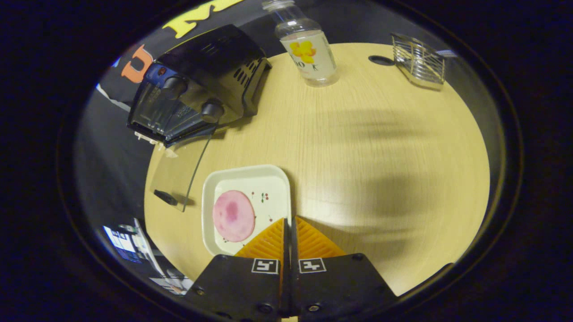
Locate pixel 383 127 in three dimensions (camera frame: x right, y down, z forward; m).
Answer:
(0.116, -0.050, 0.137)

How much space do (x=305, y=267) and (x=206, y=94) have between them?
22.2cm

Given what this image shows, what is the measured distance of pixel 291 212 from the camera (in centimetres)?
13.8

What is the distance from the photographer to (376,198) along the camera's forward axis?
4.75 inches

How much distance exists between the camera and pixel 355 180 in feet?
0.446

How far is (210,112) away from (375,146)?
0.214 m

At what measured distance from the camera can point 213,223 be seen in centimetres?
18.1

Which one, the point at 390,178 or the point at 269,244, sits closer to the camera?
the point at 269,244

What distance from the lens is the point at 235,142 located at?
0.226 meters

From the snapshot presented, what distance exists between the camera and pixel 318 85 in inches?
7.50

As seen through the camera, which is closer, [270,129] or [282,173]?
[282,173]

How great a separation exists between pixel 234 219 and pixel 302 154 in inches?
5.11

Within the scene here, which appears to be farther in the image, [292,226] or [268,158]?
[268,158]

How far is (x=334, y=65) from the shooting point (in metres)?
0.159

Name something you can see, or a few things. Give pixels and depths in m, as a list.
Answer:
- white square plate (278, 188): 0.166 m

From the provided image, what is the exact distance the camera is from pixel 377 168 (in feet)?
0.425

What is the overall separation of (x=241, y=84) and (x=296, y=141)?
0.141 meters

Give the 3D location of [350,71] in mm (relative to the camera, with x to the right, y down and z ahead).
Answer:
(111, -185, 179)
